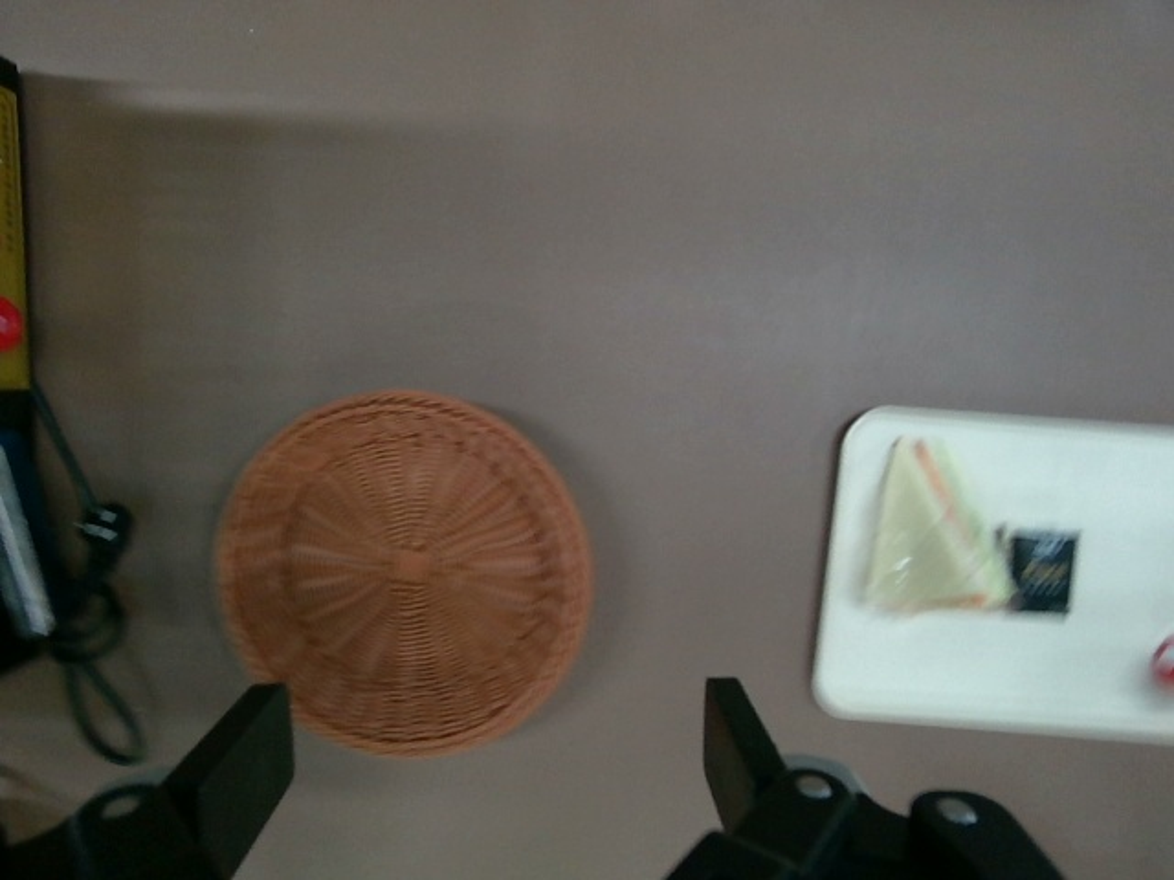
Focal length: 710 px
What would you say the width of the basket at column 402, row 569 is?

29.2 cm

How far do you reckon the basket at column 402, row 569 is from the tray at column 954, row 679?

48.4 cm

